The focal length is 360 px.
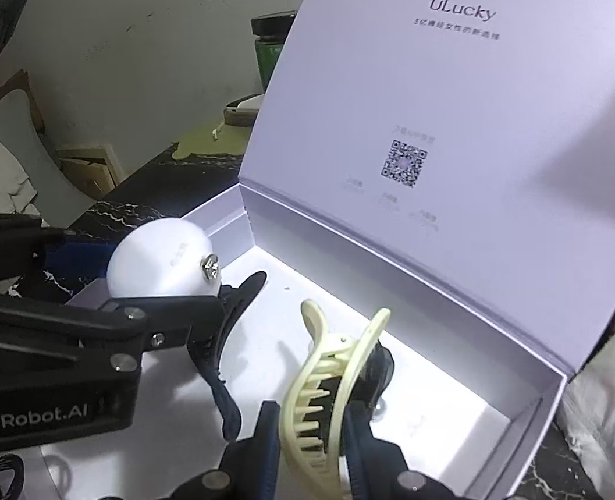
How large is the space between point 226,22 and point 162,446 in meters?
0.519

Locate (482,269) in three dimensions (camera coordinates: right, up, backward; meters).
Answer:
(0.073, -0.006, -0.139)

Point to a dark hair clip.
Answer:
(220, 335)

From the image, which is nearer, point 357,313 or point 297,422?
point 297,422

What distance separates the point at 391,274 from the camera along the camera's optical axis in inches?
6.76

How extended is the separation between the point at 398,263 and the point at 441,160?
0.173ft

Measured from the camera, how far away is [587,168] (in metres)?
0.107

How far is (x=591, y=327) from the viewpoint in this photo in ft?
0.350

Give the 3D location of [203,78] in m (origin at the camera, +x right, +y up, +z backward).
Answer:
(-0.166, 0.289, -0.524)

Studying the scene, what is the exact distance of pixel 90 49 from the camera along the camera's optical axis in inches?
23.34

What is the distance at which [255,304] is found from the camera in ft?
0.750

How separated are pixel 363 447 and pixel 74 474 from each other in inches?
7.30

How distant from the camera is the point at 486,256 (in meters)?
0.137

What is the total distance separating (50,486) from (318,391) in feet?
0.605

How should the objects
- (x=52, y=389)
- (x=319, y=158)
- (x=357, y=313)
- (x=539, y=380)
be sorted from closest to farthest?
1. (x=52, y=389)
2. (x=539, y=380)
3. (x=319, y=158)
4. (x=357, y=313)

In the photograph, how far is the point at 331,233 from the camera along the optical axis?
192 millimetres

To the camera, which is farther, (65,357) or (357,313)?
(357,313)

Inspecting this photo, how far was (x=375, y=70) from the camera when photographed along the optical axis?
0.168m
